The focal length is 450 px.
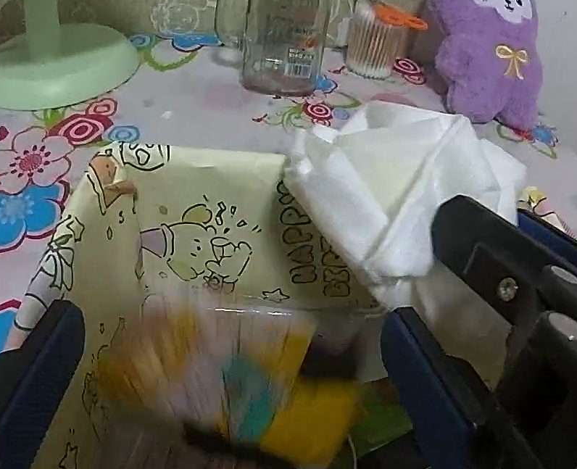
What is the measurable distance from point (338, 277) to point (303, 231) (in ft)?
0.094

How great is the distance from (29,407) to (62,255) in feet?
0.195

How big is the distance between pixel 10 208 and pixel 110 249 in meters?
0.149

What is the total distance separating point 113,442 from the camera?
15.8 cm

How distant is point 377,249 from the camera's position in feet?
0.404

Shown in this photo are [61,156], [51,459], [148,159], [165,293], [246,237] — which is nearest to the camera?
[51,459]

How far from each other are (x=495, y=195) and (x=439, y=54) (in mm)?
364

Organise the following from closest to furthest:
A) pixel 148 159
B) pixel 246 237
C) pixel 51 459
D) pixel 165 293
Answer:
pixel 51 459
pixel 148 159
pixel 246 237
pixel 165 293

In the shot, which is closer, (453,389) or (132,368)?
(453,389)

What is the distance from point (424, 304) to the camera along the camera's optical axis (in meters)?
0.124

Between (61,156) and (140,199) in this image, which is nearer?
(140,199)

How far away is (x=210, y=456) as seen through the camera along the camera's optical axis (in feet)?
0.546

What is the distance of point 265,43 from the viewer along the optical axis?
0.364 meters

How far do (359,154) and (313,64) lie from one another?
291 millimetres

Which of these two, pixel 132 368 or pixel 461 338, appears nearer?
pixel 461 338

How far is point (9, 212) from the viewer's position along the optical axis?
250mm

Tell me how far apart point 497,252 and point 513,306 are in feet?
0.048

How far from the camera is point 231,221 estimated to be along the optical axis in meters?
0.178

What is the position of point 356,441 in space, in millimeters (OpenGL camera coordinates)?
(28, -79, -158)

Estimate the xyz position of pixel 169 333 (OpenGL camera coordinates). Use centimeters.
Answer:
(-5.1, -4.5, -19.0)

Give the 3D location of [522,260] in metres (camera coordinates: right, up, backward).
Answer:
(0.053, -0.007, -0.092)

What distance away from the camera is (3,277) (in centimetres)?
21.6

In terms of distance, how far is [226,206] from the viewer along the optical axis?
0.568ft
